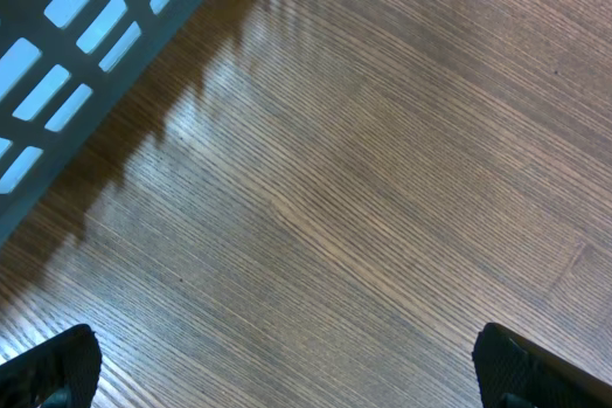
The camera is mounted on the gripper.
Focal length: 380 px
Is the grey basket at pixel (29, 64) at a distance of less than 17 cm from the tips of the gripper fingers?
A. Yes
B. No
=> A. Yes
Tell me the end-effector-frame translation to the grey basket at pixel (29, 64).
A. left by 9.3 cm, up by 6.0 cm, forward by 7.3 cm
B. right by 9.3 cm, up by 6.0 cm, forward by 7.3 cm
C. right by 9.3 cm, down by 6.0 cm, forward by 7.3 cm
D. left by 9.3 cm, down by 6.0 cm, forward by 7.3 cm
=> A. left by 9.3 cm, up by 6.0 cm, forward by 7.3 cm
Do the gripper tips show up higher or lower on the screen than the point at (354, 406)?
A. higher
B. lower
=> A. higher
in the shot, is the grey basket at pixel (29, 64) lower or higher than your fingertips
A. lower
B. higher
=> B. higher
